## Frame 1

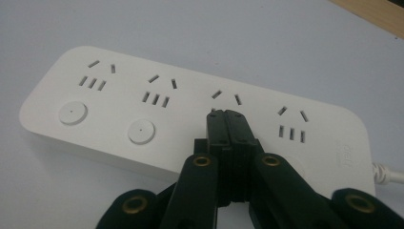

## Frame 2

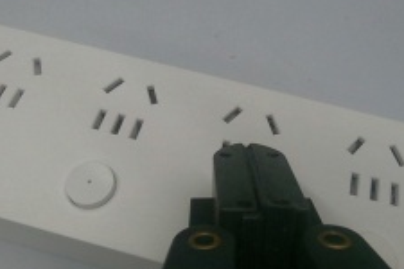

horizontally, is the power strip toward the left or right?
left
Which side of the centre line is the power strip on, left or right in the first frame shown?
left
